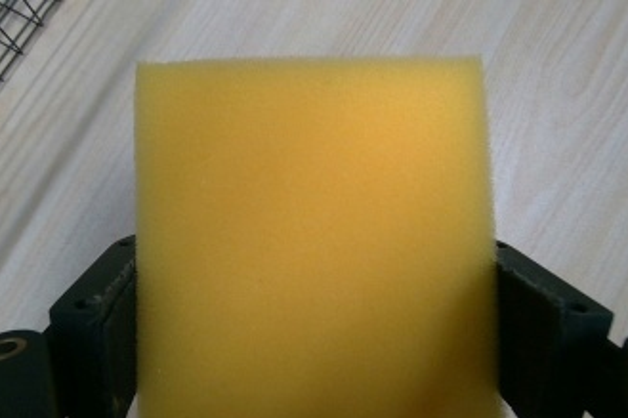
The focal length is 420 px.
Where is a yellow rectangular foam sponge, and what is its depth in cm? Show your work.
Position in the image: (315, 235)
Endpoints: (138, 258), (491, 258)
Size in the image = 491 - 138 = 353 px
Actual size: about 6.7 cm
Distance from the camera = focal length * actual size / size in the image = 420 * 6.7 / 353 = 8.0 cm
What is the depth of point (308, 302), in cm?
7.4
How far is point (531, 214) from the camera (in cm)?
16.2
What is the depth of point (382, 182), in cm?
7.5
